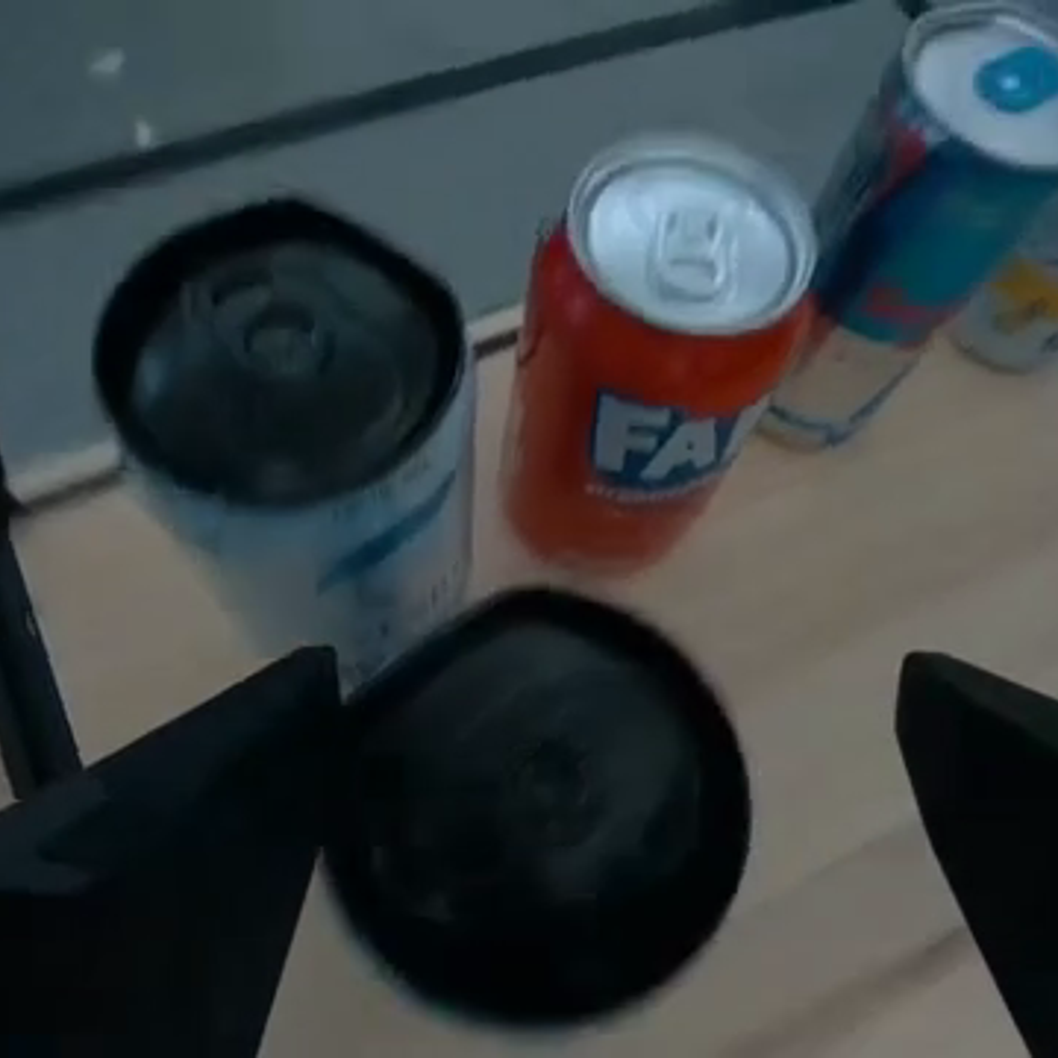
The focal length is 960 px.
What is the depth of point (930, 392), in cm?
34.6
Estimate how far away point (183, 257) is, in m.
0.146
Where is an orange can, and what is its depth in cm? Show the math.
Pixel: (671, 268)
Edge pixels: (526, 296), (760, 413)
Size in pixels = sqrt((760 - 526)^2 + (413 - 296)^2) = 262 px
Real size ≈ 5.9 cm
Distance = focal length * real size / size in pixels = 960 * 5.9 / 262 = 21.6 cm
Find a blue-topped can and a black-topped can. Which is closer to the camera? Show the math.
Blue-topped can: at (991, 119), depth ≈ 21.4 cm
Black-topped can: at (277, 348), depth ≈ 14.2 cm
Compare the depths: 14.2 < 21.4
Closer: black-topped can
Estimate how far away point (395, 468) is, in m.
0.137
